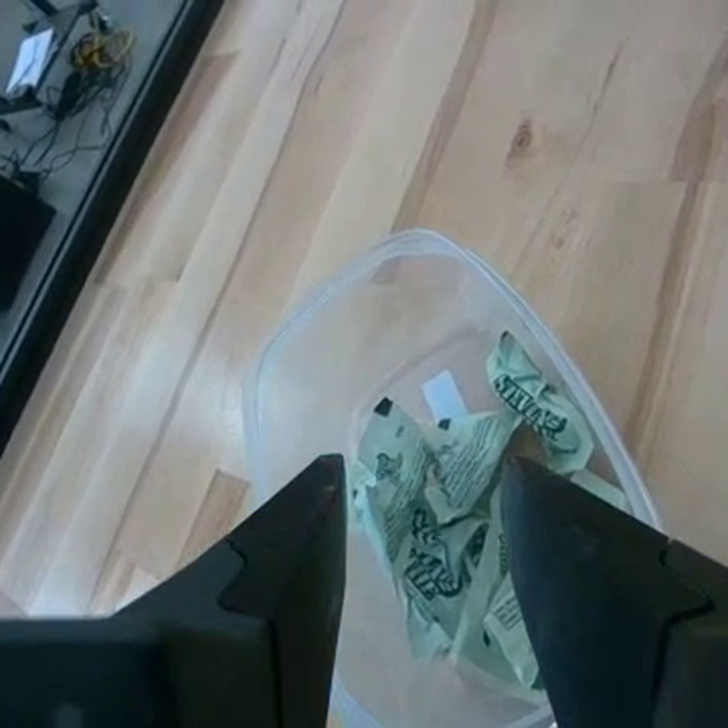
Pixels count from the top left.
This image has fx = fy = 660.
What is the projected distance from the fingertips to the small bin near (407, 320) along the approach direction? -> Something like 15.0cm.
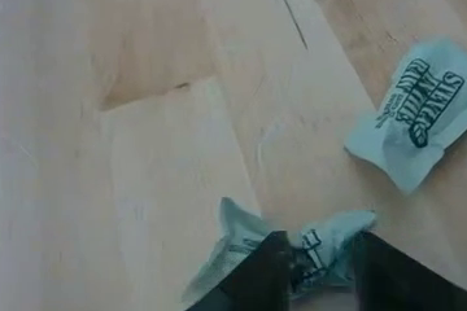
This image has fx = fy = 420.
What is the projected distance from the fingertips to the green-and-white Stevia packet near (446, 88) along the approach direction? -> Something like 3.6cm.
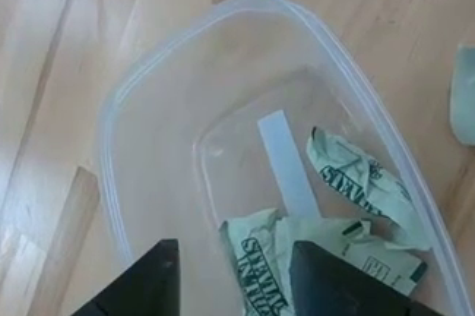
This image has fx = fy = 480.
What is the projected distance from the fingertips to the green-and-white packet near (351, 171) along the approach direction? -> Something like 4.3cm.
